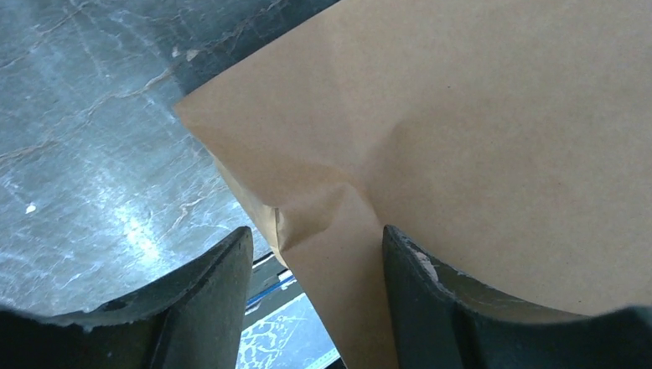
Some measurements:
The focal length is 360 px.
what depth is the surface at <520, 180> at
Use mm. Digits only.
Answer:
161
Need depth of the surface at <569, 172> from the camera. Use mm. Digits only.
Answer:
160
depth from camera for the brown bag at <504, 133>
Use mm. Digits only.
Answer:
166
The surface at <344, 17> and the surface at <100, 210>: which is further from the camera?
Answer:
surface at <100, 210>
